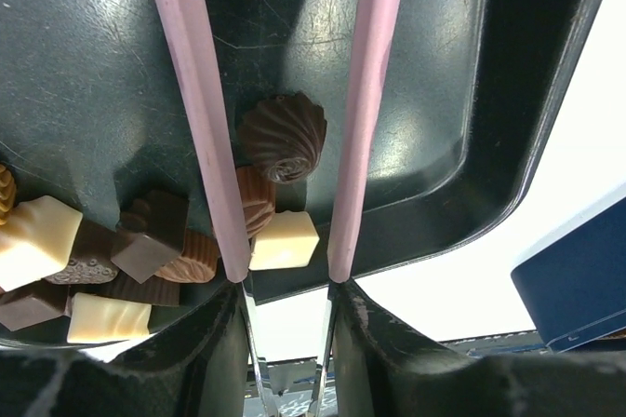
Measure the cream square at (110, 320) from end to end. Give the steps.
Physical size ~ 3.5 cm
Edge pixels: (71, 317), (147, 323)
Size in the image = sqrt((147 - 71)**2 + (323 - 317)**2) = 76 px
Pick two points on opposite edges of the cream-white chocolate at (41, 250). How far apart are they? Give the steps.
Physical size ~ 2.4 cm
Edge pixels: (8, 219), (61, 269)
Size in the image = sqrt((61 - 8)**2 + (269 - 219)**2) = 73 px
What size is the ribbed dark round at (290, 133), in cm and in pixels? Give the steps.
Physical size ~ 2.9 cm
Edge pixels: (253, 163), (322, 108)
Size in the image = sqrt((322 - 253)**2 + (163 - 108)**2) = 88 px
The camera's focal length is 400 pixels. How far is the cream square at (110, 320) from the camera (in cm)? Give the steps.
Distance from the camera = focal length * physical size / size in the image = 400 * 3.5 / 76 = 18.4 cm
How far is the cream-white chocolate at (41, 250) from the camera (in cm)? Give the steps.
Distance from the camera = focal length * physical size / size in the image = 400 * 2.4 / 73 = 13.2 cm
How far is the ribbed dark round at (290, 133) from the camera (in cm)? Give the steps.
Distance from the camera = focal length * physical size / size in the image = 400 * 2.9 / 88 = 13.2 cm
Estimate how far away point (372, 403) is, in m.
0.066
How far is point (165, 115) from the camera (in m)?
0.124
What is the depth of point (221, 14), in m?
0.101
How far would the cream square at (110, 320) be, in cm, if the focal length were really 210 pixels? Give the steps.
Distance from the camera = focal length * physical size / size in the image = 210 * 3.5 / 76 = 9.7 cm
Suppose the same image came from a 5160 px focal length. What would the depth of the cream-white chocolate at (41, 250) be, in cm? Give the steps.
Distance from the camera = focal length * physical size / size in the image = 5160 * 2.4 / 73 = 169.6 cm
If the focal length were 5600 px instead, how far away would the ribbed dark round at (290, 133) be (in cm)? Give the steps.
Distance from the camera = focal length * physical size / size in the image = 5600 * 2.9 / 88 = 184.5 cm
